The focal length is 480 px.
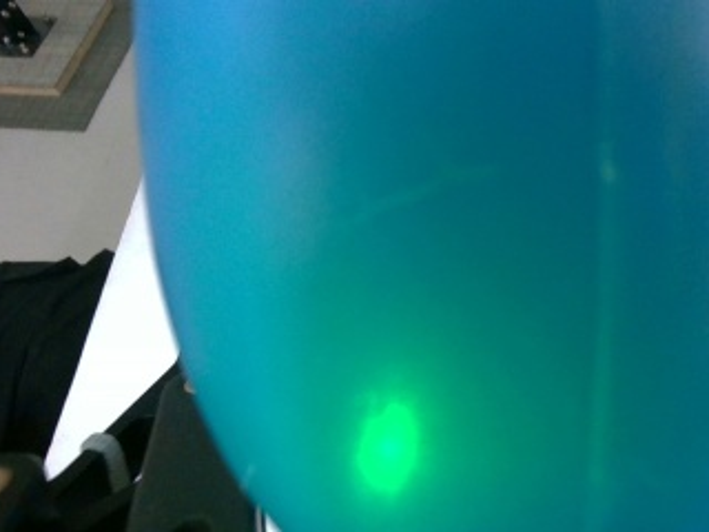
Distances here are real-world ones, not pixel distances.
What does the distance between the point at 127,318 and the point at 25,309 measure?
0.188 meters

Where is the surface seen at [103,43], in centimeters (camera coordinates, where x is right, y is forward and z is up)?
(-81.8, 164.3, 72.9)

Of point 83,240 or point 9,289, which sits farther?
point 83,240

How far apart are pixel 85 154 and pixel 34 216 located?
22.0cm

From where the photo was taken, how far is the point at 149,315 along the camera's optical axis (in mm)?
260

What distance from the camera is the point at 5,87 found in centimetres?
154.4

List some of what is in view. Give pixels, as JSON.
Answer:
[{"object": "blue bottle", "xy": [506, 253]}]

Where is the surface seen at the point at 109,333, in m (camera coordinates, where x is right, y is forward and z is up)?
(-0.124, 0.256, -0.035)

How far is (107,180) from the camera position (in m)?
1.317

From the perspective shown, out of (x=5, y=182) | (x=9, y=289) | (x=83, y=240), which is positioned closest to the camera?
(x=9, y=289)

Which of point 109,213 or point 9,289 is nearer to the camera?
point 9,289

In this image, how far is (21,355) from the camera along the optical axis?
36.8 cm

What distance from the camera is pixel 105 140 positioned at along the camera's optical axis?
139.9cm

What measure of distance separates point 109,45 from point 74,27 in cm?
16.6

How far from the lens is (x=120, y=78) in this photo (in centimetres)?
154.0

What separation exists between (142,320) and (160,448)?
8.29 inches

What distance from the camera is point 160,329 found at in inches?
10.08

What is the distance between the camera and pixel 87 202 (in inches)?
50.41
